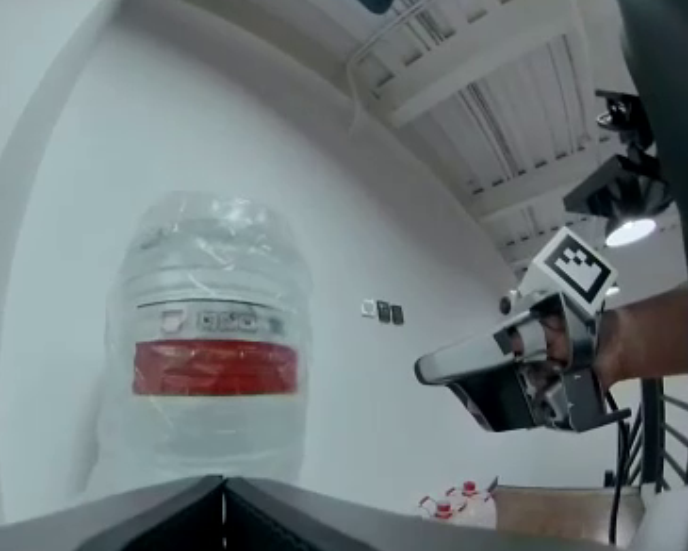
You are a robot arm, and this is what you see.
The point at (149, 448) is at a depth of 20 cm.
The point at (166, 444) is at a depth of 21 cm.
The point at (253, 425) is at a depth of 26 cm.
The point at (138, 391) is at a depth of 23 cm.
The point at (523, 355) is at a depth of 23 cm.
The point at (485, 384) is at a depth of 26 cm.
